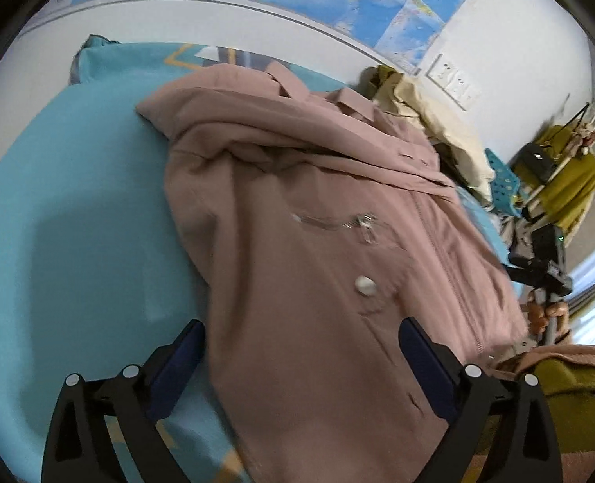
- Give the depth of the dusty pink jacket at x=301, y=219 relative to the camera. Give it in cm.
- roughly 19.2 cm
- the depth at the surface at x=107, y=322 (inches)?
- roughly 3.8 in
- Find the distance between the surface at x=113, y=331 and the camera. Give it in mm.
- roughly 95 mm
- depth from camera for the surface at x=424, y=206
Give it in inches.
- roughly 11.3 in
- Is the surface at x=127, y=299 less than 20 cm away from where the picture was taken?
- yes
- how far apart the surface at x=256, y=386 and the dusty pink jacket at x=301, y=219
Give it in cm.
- roughly 12.7 cm
